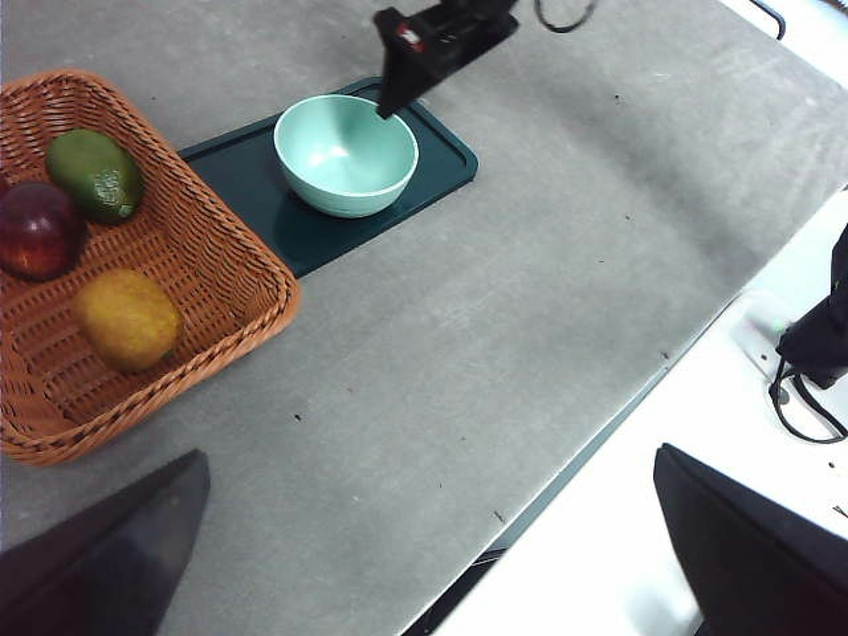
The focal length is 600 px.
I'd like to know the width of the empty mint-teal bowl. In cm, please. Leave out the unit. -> 12.0
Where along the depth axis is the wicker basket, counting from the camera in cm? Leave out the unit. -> 44.6
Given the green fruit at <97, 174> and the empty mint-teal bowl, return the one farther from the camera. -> empty mint-teal bowl
